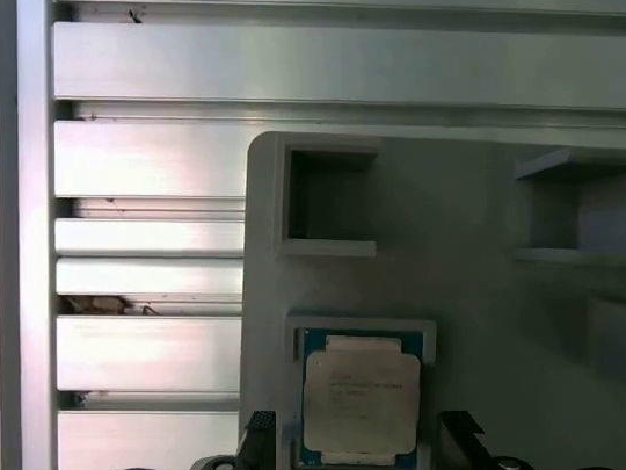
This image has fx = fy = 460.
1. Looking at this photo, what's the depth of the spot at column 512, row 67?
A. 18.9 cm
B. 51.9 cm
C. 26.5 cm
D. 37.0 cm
A. 18.9 cm
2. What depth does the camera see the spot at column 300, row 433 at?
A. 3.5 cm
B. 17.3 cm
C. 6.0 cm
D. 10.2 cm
B. 17.3 cm
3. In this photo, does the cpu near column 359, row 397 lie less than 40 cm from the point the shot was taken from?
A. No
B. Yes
B. Yes
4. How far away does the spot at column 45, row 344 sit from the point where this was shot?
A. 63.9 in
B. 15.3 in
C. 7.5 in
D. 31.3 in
C. 7.5 in
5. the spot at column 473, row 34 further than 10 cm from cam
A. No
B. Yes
B. Yes
